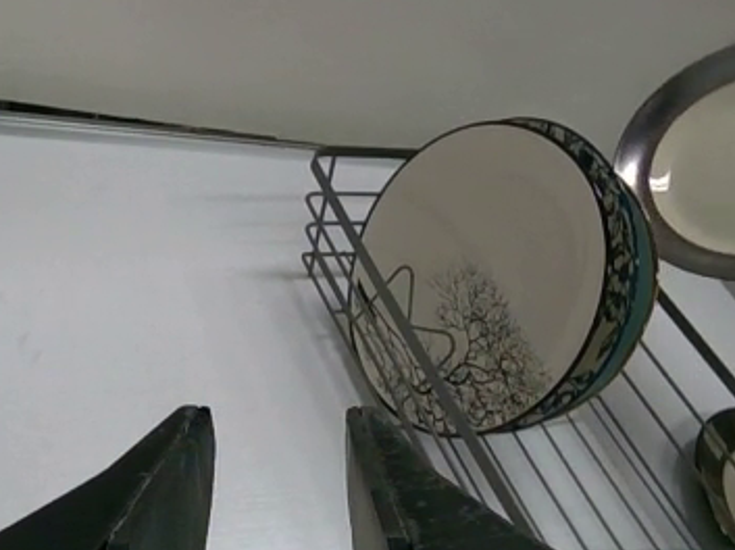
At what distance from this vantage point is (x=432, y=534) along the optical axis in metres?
0.085

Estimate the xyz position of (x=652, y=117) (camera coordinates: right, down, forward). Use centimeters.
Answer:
(21.4, -11.8, 64.0)

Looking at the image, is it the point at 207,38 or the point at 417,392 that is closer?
the point at 417,392

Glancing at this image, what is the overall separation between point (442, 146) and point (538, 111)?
0.390 metres

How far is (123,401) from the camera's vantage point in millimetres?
503

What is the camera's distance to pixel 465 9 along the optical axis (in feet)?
2.605

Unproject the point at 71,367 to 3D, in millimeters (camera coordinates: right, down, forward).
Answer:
(-189, 59, 504)

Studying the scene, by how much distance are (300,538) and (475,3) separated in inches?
21.07

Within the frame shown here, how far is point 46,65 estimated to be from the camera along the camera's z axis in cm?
67.4

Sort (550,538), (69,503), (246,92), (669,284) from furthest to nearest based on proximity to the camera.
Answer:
(669,284) > (246,92) > (550,538) > (69,503)

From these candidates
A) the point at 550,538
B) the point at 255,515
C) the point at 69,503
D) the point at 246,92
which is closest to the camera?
the point at 69,503

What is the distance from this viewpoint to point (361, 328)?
0.590m

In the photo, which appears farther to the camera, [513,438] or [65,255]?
[513,438]

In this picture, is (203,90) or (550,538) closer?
(550,538)

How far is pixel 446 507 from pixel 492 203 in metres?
0.459

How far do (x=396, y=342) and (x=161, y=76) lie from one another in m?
0.336

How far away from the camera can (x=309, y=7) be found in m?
0.729

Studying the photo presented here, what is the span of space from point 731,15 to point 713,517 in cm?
56.2

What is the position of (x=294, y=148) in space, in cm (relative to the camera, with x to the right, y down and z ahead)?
(-7.1, -12.0, 79.0)

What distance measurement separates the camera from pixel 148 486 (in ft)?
0.320

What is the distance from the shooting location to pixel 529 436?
62.9 cm

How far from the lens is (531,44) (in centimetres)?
85.3

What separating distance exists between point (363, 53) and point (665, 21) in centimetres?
34.1
